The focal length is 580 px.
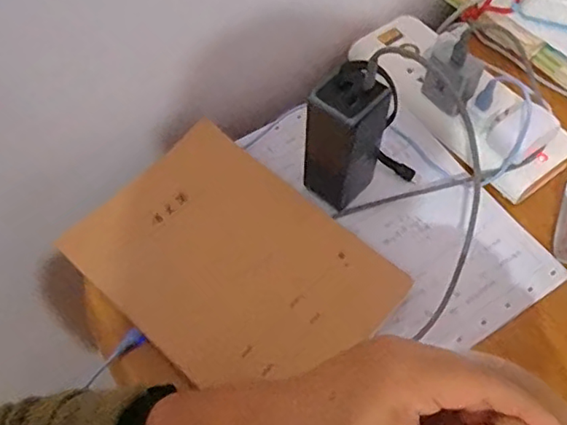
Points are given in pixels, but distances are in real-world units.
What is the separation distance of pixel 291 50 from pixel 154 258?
305mm

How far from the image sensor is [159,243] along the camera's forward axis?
51.8 centimetres

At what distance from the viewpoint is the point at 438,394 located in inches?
11.03

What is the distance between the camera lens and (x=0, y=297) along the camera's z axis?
2.046ft

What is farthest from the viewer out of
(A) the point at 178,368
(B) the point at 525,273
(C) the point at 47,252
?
(C) the point at 47,252

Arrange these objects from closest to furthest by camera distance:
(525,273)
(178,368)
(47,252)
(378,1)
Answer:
(178,368) < (525,273) < (47,252) < (378,1)

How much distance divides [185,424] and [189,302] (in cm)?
16.8

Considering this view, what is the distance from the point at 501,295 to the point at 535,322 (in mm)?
35

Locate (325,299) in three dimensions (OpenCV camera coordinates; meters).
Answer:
(0.035, 0.073, 0.487)

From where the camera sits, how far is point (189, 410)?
343 millimetres

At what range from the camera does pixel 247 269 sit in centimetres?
50.2

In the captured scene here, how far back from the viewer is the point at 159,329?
18.97 inches

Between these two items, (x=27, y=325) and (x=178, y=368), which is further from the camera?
(x=27, y=325)

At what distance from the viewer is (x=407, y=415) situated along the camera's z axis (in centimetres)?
28.0

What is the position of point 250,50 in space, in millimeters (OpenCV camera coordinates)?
(-36, -175, 627)

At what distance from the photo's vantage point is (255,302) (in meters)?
0.49

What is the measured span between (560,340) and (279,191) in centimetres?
27.5

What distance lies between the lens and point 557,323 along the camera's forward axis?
502mm

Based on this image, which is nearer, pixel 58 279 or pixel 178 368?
pixel 178 368

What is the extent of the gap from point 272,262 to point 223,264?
1.71 inches

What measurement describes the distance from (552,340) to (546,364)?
0.02m

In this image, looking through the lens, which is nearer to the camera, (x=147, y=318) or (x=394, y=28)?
(x=147, y=318)

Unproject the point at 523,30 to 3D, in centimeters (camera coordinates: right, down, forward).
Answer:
(26.5, -20.1, 64.1)
